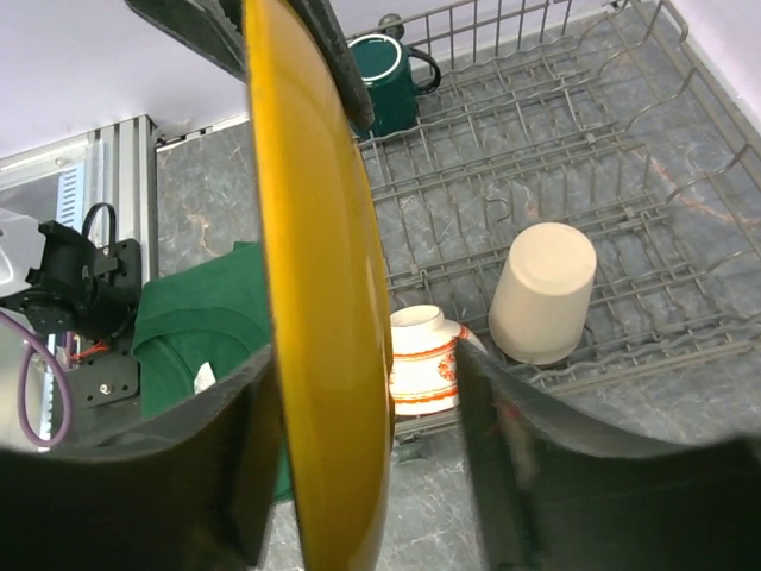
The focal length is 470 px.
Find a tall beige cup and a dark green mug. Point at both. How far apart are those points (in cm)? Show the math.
Tall beige cup: at (538, 314), depth ≈ 35.3 cm
Dark green mug: at (382, 56), depth ≈ 50.7 cm
Difference across the image ≈ 29.7 cm
Depth difference = 50.7 − 35.3 = 15.4 cm
Distance = √(difference across the image² + depth difference²) = √(29.7² + 15.4²) = 33.5 cm
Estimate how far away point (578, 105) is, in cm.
55.6
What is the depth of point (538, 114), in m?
0.56
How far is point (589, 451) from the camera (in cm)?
6.3
